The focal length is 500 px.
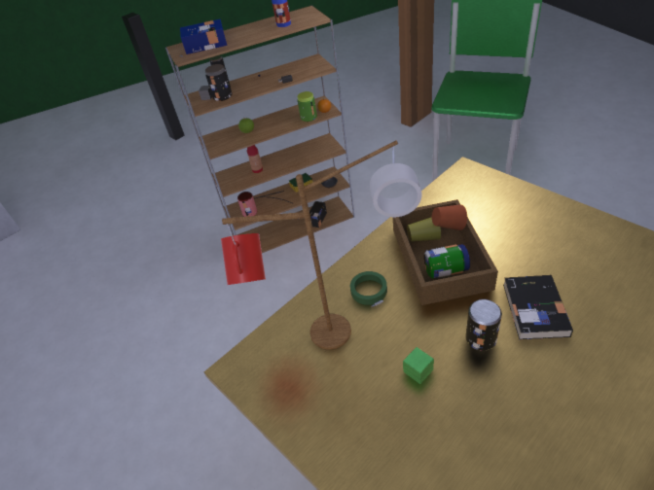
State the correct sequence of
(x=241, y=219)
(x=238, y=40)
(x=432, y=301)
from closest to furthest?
(x=241, y=219), (x=432, y=301), (x=238, y=40)

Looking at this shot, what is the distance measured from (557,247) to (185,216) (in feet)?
6.78

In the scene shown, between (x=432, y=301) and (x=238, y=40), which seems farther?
(x=238, y=40)

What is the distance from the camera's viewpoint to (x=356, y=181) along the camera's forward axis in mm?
2887

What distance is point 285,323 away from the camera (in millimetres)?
1331

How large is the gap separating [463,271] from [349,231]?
4.101 feet

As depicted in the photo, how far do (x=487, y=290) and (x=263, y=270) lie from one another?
60.4 centimetres

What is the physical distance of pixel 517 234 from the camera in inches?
57.23

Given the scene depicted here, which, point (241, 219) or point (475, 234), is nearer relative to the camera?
point (241, 219)

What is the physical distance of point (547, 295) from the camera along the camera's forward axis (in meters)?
1.25

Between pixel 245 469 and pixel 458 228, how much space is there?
113.6 centimetres

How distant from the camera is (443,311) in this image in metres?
1.29

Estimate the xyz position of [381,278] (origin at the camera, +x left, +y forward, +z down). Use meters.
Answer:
(-0.149, 1.368, 0.092)

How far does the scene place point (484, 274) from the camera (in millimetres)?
1269

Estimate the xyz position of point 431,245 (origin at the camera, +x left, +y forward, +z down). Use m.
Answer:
(-0.307, 1.462, 0.002)

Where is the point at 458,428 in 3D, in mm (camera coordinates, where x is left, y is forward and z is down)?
(-284, 1071, 394)

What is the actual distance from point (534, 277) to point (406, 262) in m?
0.34

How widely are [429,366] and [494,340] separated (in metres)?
0.17

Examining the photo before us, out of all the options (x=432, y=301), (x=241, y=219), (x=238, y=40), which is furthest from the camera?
(x=238, y=40)

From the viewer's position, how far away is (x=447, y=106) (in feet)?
8.12

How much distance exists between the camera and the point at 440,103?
250.2cm

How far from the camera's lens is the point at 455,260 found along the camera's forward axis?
4.329ft
